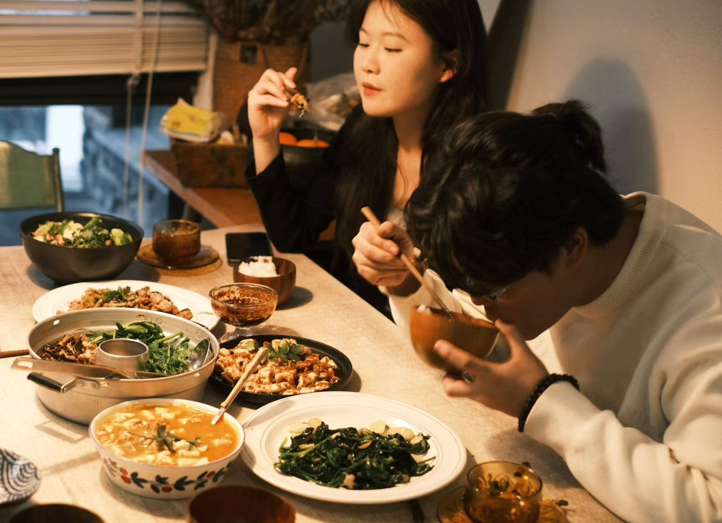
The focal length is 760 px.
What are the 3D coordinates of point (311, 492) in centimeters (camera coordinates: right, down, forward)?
(-7, 35, 114)

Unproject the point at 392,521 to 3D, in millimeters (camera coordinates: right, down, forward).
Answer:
(49, 399, 1163)

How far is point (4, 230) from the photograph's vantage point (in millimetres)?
4031

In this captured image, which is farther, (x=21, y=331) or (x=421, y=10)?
(x=421, y=10)

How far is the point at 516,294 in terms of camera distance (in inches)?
50.1

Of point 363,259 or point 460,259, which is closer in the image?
point 460,259

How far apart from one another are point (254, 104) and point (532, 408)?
1.38 m

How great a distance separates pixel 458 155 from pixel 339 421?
0.53 m

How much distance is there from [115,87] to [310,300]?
2.37 m

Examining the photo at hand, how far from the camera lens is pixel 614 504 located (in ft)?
3.91

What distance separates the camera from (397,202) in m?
2.38

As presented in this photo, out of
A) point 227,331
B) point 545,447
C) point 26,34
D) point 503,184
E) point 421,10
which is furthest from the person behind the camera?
point 26,34

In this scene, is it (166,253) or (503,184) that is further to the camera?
(166,253)

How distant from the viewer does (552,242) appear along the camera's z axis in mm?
1202

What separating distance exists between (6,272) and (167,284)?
420 millimetres

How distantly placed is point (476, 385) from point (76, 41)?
303cm

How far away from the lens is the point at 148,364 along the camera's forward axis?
54.9 inches

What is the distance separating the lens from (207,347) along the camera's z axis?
1463 millimetres

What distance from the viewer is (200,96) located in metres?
4.04

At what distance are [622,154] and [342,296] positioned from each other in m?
0.99

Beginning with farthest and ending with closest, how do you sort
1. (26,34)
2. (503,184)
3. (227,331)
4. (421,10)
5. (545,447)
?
(26,34), (421,10), (227,331), (545,447), (503,184)

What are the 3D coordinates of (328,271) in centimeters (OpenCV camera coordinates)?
(-12, 4, 284)

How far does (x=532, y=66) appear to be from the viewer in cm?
276
